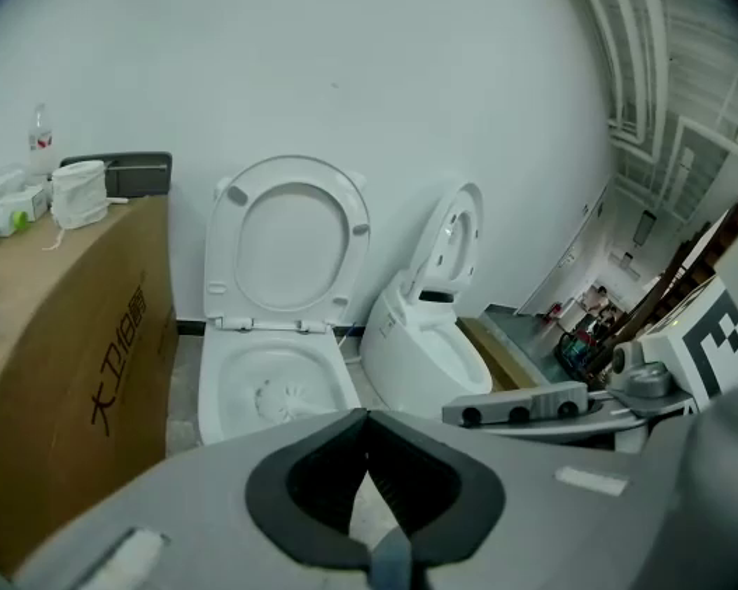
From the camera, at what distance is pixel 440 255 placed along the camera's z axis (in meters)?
0.792

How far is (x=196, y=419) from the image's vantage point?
52.6cm

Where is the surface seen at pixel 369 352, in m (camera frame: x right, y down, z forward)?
(0.001, 0.288, 1.033)

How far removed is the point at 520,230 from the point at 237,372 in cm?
178.7

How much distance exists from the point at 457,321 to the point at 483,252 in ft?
2.210

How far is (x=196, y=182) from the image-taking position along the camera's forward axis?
476 millimetres

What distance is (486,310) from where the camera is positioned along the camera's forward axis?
1.910 m

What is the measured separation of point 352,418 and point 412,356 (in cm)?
75.4

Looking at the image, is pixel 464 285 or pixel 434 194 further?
pixel 464 285

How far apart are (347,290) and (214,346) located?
35.6cm

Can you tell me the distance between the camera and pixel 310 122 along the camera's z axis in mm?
520

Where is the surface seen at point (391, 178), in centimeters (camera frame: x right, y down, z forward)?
(8.5, -43.6, 74.2)

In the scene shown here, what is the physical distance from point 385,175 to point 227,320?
695mm

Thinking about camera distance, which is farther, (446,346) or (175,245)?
(446,346)

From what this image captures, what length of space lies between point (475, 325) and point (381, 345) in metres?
1.211

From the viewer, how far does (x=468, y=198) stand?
33.68 inches

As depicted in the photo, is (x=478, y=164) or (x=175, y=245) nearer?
(x=175, y=245)

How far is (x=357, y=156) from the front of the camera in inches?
25.30

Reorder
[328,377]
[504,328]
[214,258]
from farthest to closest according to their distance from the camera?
[504,328] > [328,377] > [214,258]

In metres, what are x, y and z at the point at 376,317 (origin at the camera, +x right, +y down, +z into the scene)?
(0.034, 0.106, 0.996)

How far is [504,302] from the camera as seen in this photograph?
1993 mm

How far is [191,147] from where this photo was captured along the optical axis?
16.22 inches

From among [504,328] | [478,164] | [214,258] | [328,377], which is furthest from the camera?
[504,328]
